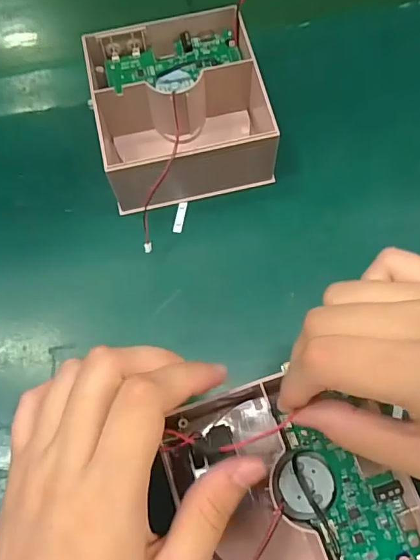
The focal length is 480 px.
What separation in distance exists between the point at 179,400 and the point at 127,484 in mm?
31

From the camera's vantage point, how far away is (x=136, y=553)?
0.152 meters

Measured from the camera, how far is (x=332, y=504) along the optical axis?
0.215m

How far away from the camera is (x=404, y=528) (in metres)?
0.211

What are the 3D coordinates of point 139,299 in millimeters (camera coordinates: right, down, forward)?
(-42, 12, 286)

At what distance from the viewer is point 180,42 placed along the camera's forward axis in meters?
0.306

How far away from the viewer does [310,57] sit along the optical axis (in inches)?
13.42

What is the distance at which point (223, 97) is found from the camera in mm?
336

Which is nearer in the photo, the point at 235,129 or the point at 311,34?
the point at 235,129

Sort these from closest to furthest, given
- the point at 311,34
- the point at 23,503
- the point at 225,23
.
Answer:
the point at 23,503 → the point at 225,23 → the point at 311,34

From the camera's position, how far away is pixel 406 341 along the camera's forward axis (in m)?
0.154

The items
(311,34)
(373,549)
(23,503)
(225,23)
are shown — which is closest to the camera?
(23,503)

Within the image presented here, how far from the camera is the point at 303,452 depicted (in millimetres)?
221

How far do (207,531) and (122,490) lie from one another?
39mm

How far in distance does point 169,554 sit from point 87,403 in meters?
0.058

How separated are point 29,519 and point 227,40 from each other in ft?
0.952

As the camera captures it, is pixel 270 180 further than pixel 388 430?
Yes

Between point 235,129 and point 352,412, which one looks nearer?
point 352,412

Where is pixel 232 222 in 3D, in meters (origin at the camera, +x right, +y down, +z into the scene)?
(0.014, -0.037, 0.306)

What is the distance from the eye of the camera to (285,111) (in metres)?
0.324

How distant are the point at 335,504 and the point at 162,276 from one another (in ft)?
0.511

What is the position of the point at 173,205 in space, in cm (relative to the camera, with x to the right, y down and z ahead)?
(-2.4, -4.8, 31.0)

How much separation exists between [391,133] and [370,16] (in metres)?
0.100
